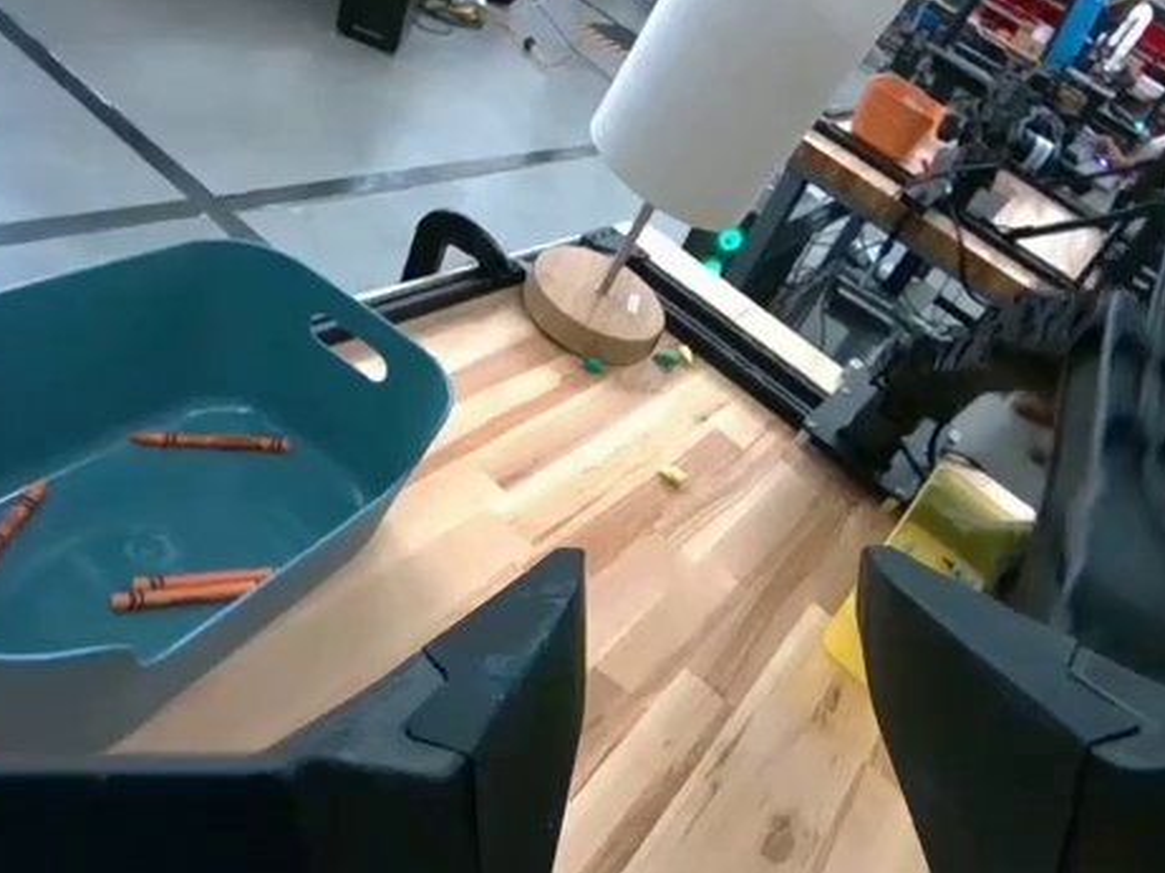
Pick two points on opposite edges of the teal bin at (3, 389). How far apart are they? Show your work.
True size ≈ 22.0 cm
Edge pixels: (84, 270), (189, 681)
Size in the image = sqrt((189 - 84)^2 + (681 - 270)^2) = 424 px
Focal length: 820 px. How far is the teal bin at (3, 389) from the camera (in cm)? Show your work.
Distance from the camera = focal length * true size / size in the image = 820 * 22.0 / 424 = 42.5 cm
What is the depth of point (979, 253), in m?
1.661
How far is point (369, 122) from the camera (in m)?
2.942
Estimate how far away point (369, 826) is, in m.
0.043
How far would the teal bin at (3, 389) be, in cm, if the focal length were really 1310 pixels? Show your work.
Distance from the camera = focal length * true size / size in the image = 1310 * 22.0 / 424 = 68.0 cm
